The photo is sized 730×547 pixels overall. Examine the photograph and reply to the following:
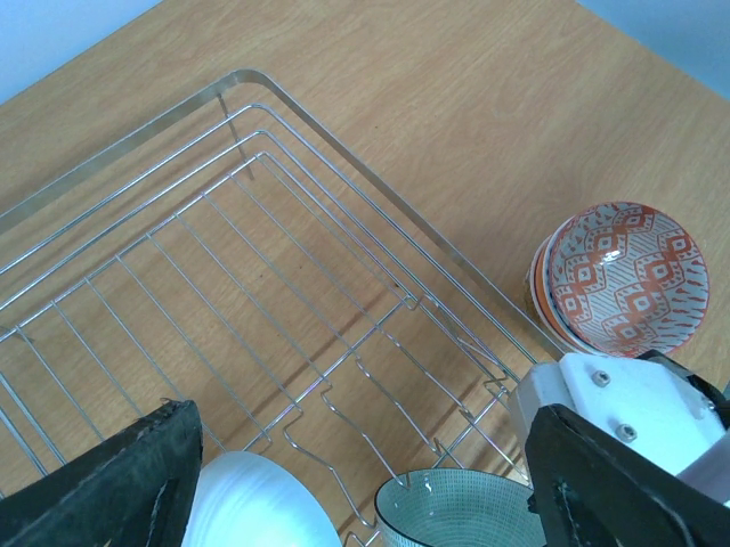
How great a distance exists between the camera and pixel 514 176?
1.515 feet

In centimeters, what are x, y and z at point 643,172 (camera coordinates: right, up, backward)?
(30.4, 10.5, -47.7)

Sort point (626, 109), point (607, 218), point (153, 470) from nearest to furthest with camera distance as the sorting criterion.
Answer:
point (153, 470) → point (607, 218) → point (626, 109)

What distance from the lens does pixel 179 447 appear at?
0.278 ft

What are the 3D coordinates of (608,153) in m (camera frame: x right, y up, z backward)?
(0.268, 0.127, -0.481)

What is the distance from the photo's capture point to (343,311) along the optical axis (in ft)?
1.307

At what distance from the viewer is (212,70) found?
47.8cm

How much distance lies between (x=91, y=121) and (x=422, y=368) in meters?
0.404

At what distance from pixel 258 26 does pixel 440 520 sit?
51.8cm

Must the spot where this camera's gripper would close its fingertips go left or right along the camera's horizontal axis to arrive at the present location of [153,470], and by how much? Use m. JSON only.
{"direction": "left", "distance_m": 0.036}

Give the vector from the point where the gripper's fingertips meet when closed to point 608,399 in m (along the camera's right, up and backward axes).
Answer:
(0.081, -0.009, -0.051)

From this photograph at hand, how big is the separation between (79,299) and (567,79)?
1.829ft

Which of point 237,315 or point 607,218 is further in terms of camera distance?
point 237,315

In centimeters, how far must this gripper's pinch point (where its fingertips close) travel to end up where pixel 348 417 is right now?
28.7

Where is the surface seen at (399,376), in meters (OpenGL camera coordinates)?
(0.033, -0.091, -0.383)

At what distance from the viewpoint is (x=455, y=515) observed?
0.971ft

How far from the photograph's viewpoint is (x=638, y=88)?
0.517m

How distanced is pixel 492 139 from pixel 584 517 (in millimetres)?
449

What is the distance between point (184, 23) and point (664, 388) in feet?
1.830

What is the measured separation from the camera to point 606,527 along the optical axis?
68 millimetres

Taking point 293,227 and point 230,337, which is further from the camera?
point 293,227

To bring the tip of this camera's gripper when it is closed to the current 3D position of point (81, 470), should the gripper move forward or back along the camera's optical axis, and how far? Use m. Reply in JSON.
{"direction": "back", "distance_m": 0.033}

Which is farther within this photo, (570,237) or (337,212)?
(337,212)

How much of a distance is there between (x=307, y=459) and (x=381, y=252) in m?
0.191

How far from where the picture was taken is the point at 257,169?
44.1 cm

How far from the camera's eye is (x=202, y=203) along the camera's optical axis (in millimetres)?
424

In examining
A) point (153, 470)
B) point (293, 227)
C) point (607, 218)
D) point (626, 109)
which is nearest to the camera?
point (153, 470)
